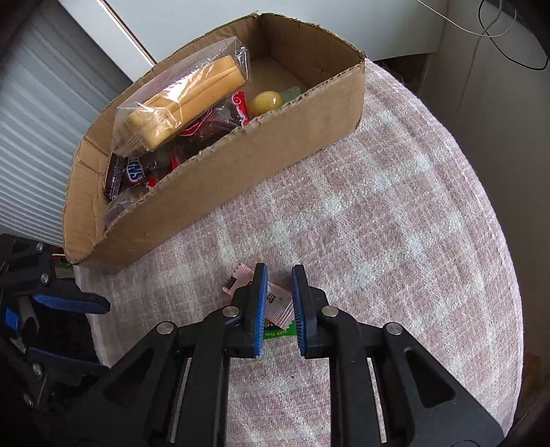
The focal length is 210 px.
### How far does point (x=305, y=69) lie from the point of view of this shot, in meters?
Roughly 0.153 m.

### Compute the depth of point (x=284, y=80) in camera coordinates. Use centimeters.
Roughly 17.3 cm.

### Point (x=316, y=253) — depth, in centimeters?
Roughly 12.8 cm.

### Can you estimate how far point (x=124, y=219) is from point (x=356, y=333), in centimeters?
Roughly 12.1 cm.

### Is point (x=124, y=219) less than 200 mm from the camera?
Yes.

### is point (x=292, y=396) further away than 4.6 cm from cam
Yes.

